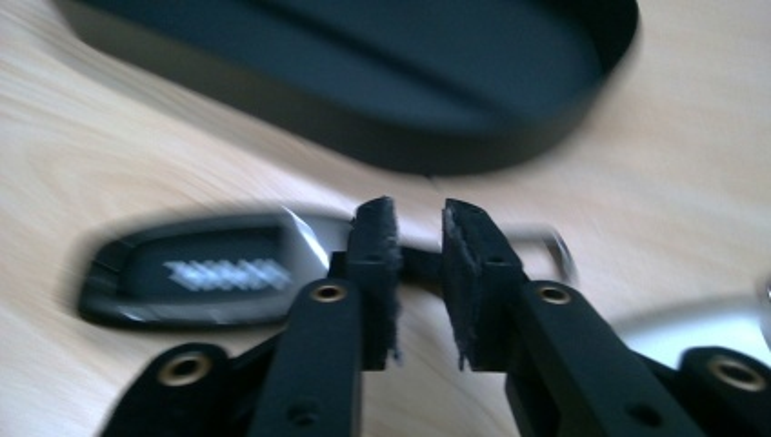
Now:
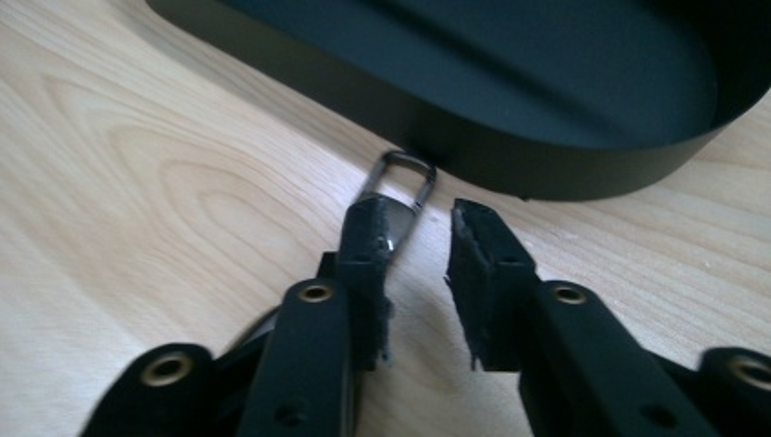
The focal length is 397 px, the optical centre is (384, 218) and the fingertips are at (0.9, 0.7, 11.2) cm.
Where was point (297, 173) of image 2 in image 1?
[216, 175]
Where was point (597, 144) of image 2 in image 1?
[492, 123]
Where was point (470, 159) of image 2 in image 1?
[382, 149]
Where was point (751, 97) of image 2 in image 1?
[616, 56]
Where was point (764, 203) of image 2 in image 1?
[645, 162]
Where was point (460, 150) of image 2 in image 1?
[373, 143]
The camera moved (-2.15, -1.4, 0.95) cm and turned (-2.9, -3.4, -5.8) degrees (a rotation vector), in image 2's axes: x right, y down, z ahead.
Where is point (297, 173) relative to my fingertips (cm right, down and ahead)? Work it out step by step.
Match in image 1: (216, 175)
Lens distortion: small
Corrected for the turn = (216, 175) rotated by (2.9, 3.4, 5.8) degrees = (248, 140)
Shift in x = 248 - 297 = -49 px
Pixels from centre = 248 - 384 = -136 px
Depth = (focal length * move right - pixels from centre * move ahead) / shift = (397 * (-2.15) - (-136) * 0.95) / (-49) = (-853.55 - (-129.2)) / (-49) = -724.35 / (-49) = 14.8 cm
Right of the camera = (x - centre x) * depth / focal length = (297 - 384) * 14.8 / 397 = -3.2 cm
Down from the camera = (y - centre y) * depth / focal length = (173 - 218) * 14.8 / 397 = -1.7 cm
Offset = (right, down, depth) - fingertips = (-3.2, -1.7, 14.8) - (0.9, 0.7, 11.2) = (-4.1, -2.4, 3.6) cm
If I closed now, would that point be between the fingertips? no
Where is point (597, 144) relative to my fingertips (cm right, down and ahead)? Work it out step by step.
Match in image 1: (492, 123)
Lens distortion: small
Corrected for the turn = (492, 123) rotated by (2.9, 3.4, 5.8) degrees = (530, 113)
Shift in x = 530 - 597 = -67 px
Pixels from centre = 530 - 384 = 146 px
Depth = (focal length * move right - pixels from centre * move ahead) / shift = (397 * (-2.15) - 146 * 0.95) / (-67) = (-853.55 - 138.7) / (-67) = -992.25 / (-67) = 14.8 cm
Right of the camera = (x - centre x) * depth / focal length = (597 - 384) * 14.8 / 397 = 7.9 cm
Down from the camera = (y - centre y) * depth / focal length = (144 - 218) * 14.8 / 397 = -2.8 cm
Offset = (right, down, depth) - fingertips = (7.9, -2.8, 14.8) - (0.9, 0.7, 11.2) = (7.0, -3.5, 3.6) cm
If I closed now, would that point be between the fingertips? no
